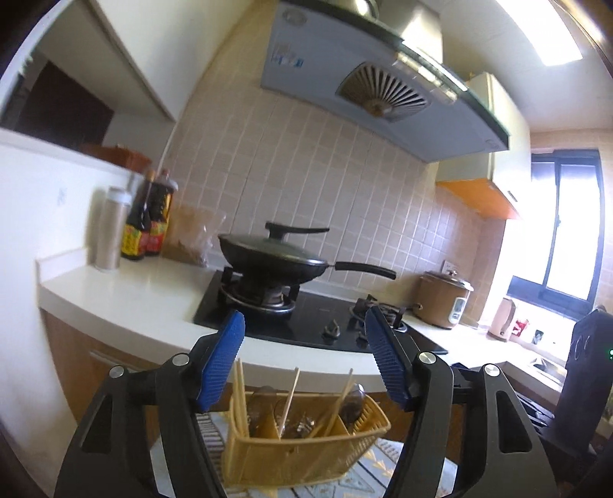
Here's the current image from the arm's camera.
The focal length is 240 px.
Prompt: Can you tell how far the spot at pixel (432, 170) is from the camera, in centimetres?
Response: 105.7 cm

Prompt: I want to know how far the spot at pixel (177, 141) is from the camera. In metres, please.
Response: 0.752 m

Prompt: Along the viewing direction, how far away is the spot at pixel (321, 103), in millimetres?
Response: 843 mm

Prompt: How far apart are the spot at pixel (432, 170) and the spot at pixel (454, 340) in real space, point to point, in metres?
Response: 0.844 m

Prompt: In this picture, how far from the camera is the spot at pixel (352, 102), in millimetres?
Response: 811 mm

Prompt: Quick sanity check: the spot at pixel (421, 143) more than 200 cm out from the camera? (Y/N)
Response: N

